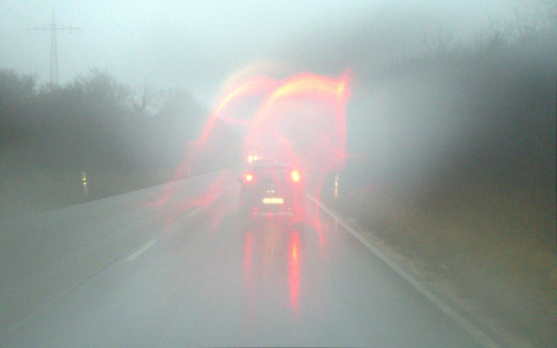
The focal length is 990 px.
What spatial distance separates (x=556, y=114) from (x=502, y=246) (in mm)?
7382

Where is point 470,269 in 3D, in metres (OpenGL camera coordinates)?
(2.63, -1.34, -13.49)

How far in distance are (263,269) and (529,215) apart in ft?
22.6

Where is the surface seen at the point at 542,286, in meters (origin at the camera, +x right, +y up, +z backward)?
(3.19, -1.38, -11.92)

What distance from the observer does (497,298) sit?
10.8 m

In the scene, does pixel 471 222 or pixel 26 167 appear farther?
pixel 26 167

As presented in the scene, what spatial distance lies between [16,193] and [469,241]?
2206cm

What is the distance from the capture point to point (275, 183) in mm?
24090

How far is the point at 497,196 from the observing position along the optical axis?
30.3 meters

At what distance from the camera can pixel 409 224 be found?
2279 centimetres

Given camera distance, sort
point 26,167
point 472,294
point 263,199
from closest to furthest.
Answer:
point 472,294
point 263,199
point 26,167

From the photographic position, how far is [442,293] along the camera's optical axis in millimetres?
11635

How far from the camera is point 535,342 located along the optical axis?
8295mm

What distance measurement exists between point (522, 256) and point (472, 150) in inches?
730

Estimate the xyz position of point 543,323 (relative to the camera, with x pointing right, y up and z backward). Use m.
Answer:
(2.48, -1.41, -9.24)

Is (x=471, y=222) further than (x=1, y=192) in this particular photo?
No

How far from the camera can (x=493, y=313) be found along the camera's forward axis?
1014 centimetres

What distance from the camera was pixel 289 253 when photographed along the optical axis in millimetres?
24000

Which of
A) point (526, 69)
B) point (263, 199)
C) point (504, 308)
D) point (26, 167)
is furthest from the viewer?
point (26, 167)

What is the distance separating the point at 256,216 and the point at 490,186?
30.1 feet

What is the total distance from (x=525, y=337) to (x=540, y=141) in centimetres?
1630

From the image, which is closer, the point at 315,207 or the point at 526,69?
the point at 315,207

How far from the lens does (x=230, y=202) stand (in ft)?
78.7
